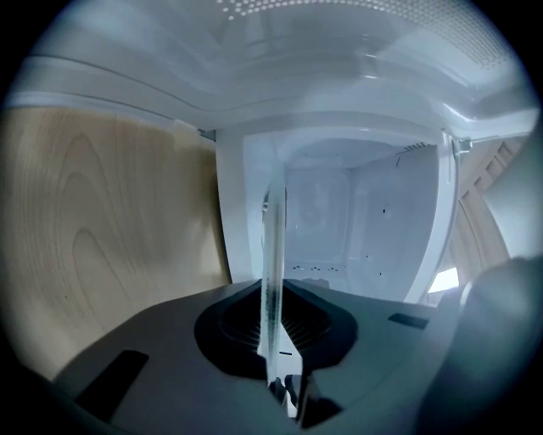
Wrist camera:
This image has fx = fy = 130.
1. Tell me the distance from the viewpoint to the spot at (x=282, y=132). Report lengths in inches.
The spot at (x=282, y=132) sits about 3.4 inches away.
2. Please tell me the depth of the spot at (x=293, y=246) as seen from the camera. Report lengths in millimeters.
373 millimeters from the camera.
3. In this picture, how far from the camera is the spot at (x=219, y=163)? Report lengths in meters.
0.103 meters.
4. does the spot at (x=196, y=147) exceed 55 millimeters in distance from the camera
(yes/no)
yes
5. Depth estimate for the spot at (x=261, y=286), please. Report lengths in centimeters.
Maybe 9.4 centimeters.
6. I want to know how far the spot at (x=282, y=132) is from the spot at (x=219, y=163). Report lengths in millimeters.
They're about 59 millimeters apart.
